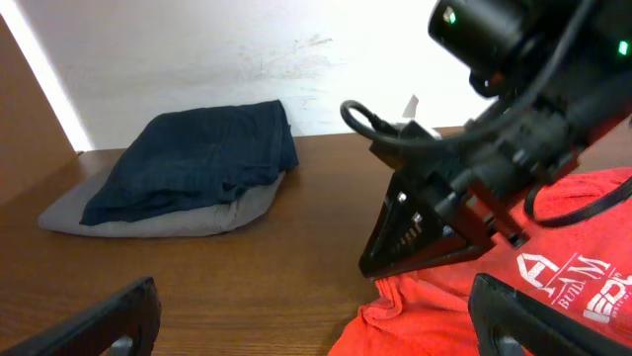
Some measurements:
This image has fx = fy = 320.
Operator: Which is closer to your fingertips, the red cloth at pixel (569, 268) or the dark blue garment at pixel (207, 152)?
(A) the red cloth
(B) the dark blue garment
Robot: A
